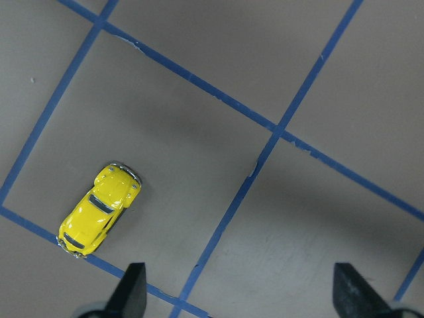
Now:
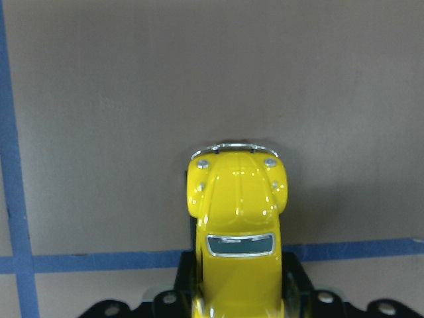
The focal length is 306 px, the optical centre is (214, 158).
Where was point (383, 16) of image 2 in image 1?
[222, 201]
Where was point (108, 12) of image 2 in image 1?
[95, 159]
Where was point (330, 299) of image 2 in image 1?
on the gripper
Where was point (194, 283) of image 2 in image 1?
on the gripper
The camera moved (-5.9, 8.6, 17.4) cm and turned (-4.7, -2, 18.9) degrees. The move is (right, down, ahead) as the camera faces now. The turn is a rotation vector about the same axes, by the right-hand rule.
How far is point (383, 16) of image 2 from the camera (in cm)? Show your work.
In image 1: (222, 201)
Lens distortion: small
Without the rotation = (222, 201) rotated by (4.7, 2, -18.9) degrees = (242, 170)
Shift in y = 170 − 16 = 154 px
Pixels from centre = 170 − 158 = 12 px
Depth = (focal length × move down − pixels from centre × move ahead) / shift = (306 × 8.6 − 12 × 17.4) / 154 = (2631.6 − 208.8) / 154 = 2422.8 / 154 = 15.7 cm
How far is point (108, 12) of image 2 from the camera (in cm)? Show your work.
In image 1: (95, 159)
Lens distortion: small
Without the rotation = (95, 159) rotated by (4.7, 2, -18.9) degrees = (110, 171)
Shift in y = 171 − 12 = 159 px
Pixels from centre = 171 − 158 = 13 px
Depth = (focal length × move down − pixels from centre × move ahead) / shift = (306 × 8.6 − 13 × 17.4) / 159 = (2631.6 − 226.2) / 159 = 2405.4 / 159 = 15.1 cm
